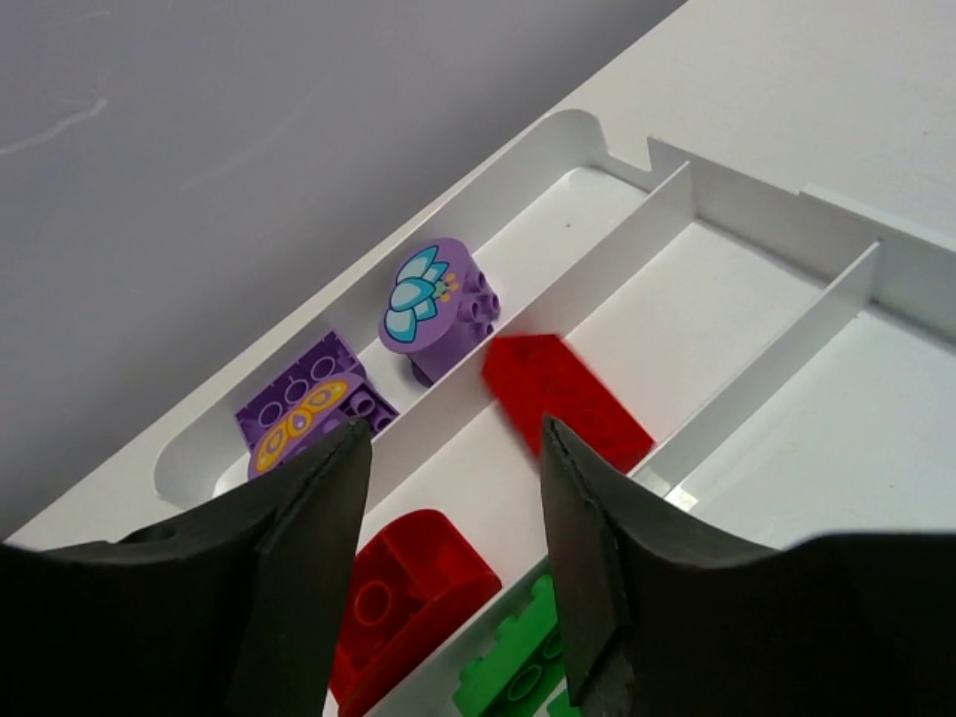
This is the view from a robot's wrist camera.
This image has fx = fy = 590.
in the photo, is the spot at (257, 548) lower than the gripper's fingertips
yes
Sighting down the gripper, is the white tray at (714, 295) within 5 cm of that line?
no
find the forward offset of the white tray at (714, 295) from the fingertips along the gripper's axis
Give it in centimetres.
9.1 cm
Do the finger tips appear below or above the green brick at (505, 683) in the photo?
above
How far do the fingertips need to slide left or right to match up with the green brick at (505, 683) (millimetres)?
right by 14 mm
